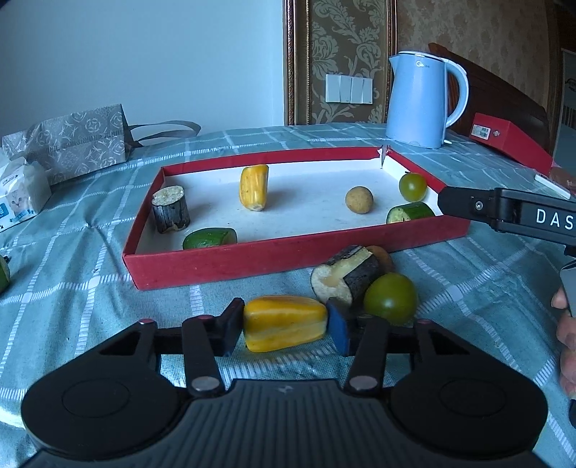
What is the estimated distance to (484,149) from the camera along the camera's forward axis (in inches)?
24.78

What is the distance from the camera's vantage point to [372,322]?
0.10 m

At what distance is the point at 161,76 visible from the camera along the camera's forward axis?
22.61 inches

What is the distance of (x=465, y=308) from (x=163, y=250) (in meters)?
0.25

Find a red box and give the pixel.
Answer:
[511, 136]

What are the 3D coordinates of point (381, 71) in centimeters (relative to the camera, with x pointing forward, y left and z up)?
(72.9, -32.0, 56.1)

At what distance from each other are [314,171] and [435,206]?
16.5 centimetres

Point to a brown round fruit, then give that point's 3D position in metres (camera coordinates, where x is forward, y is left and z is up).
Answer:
[359,199], at (0.260, -0.074, 0.040)

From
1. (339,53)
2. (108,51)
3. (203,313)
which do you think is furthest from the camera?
(339,53)

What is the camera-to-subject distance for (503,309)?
0.507 feet

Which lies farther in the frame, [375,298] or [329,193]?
[329,193]

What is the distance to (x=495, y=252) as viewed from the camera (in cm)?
22.0

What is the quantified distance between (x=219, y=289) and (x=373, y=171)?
284 millimetres

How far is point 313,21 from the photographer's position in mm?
578

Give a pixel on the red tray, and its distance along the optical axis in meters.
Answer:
(252,262), 0.185 meters

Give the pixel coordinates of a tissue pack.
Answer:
(22, 194)

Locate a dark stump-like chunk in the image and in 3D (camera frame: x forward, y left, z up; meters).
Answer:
(171, 208), at (0.230, 0.103, 0.029)

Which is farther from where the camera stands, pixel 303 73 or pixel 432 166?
pixel 303 73

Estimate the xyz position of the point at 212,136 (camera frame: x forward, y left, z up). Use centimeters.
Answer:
(56.8, 16.4, 23.5)

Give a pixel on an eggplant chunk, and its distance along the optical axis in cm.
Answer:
(346, 277), 15.5 cm

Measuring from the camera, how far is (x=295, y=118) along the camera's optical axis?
72.3 centimetres

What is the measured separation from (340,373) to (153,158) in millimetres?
461

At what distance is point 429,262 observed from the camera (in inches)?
8.27
